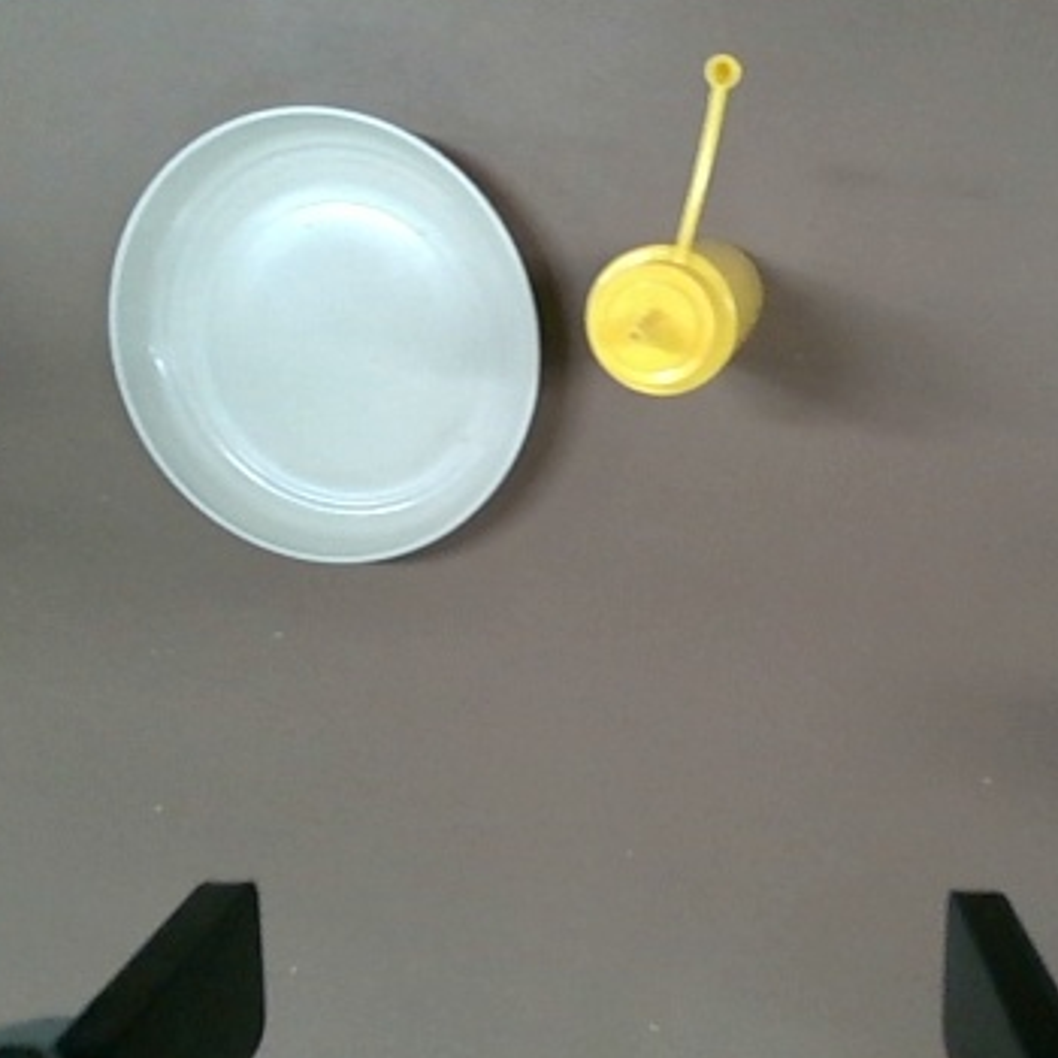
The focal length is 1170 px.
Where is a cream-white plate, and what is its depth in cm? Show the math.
Pixel: (324, 306)
Edges: (324, 110), (324, 560)
Size in pixels = 560 - 110 = 450 px
Actual size ≈ 19.7 cm
Depth = focal length × actual size / size in pixels = 1170 × 19.7 / 450 = 51.2 cm
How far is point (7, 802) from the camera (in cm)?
61.6
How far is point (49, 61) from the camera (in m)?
0.524
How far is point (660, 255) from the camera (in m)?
0.364
